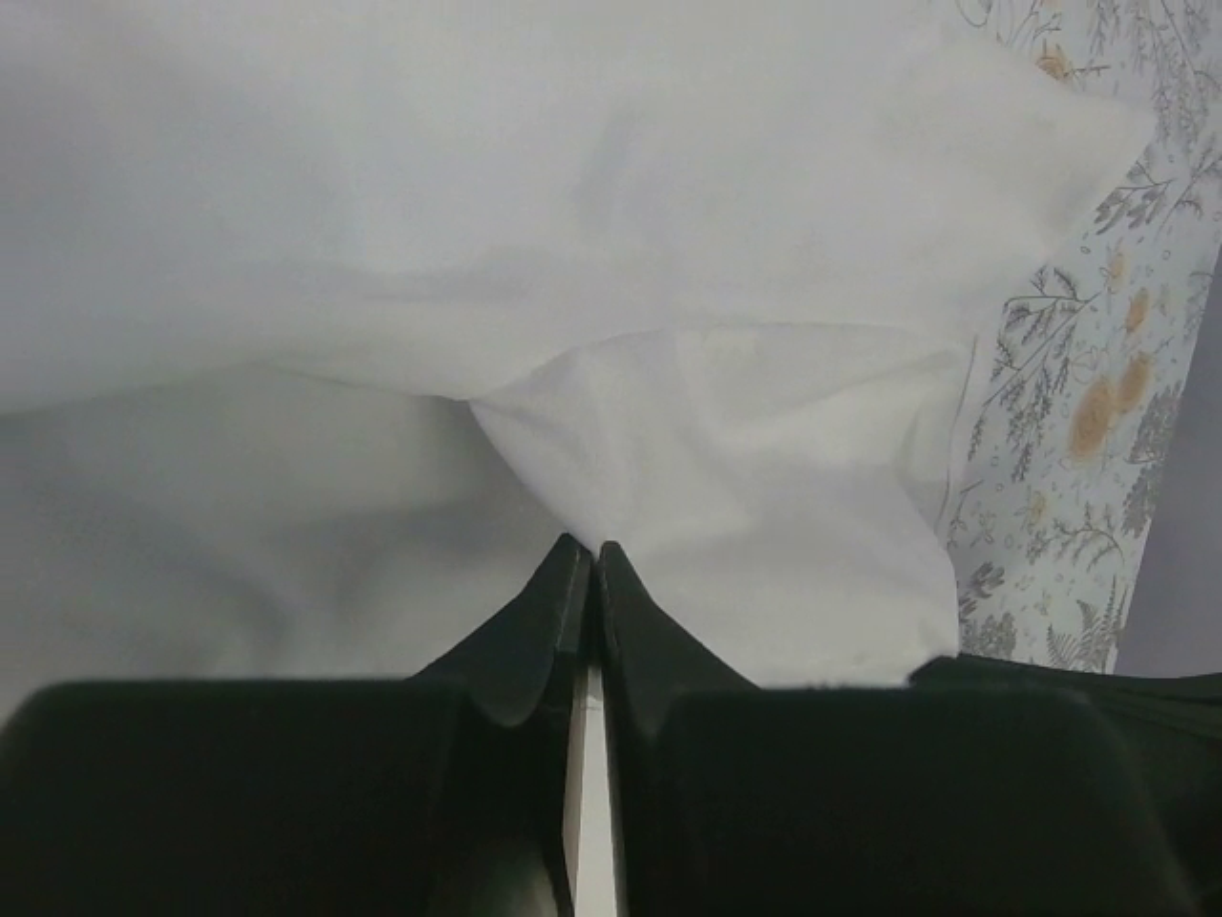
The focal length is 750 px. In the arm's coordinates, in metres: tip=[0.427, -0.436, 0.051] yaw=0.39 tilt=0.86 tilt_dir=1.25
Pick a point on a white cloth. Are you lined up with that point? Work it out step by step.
White cloth: pixel (701, 239)
Spot straight below the gripper: (515, 517)
Offset right in the picture ≈ 0.052 m
Offset up in the picture ≈ 0.062 m
Picture right, in the arm's axes = (cos(yaw), sin(yaw)) = (cos(0.39), sin(0.39)) = (0.925, 0.380)
Picture up, in the arm's axes = (-sin(yaw), cos(yaw)) = (-0.380, 0.925)
Move = offset right * picture right + offset up * picture up = 0.052 * (0.925, 0.380) + 0.062 * (-0.380, 0.925) = (0.025, 0.077) m
Target = tip + move = (0.427, -0.436) + (0.025, 0.077) = (0.452, -0.359) m
Distance to move = sqrt(0.025^2 + 0.077^2) = 0.081 m
Lined up (within 0.02 m)? 0.081 >= 0.02, so no
